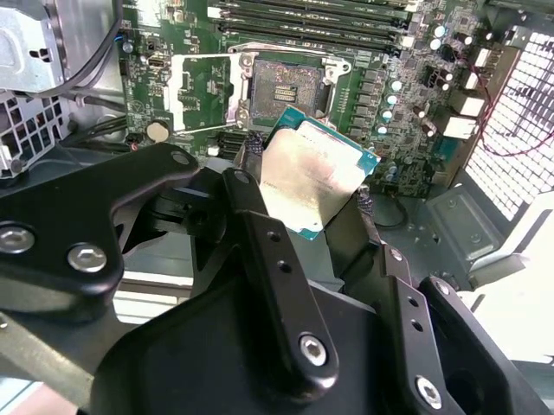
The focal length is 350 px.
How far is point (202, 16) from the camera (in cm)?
26.7
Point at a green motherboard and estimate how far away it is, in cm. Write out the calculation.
Location: (212, 68)
Edges: (126, 98), (449, 98)
Span in the image = 449 - 126 = 323 px
True span ~ 28.6 cm
Depth = focal length * true span / span in the image = 350 * 28.6 / 323 = 31.0 cm
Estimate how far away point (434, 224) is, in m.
0.289
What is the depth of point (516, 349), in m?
0.262
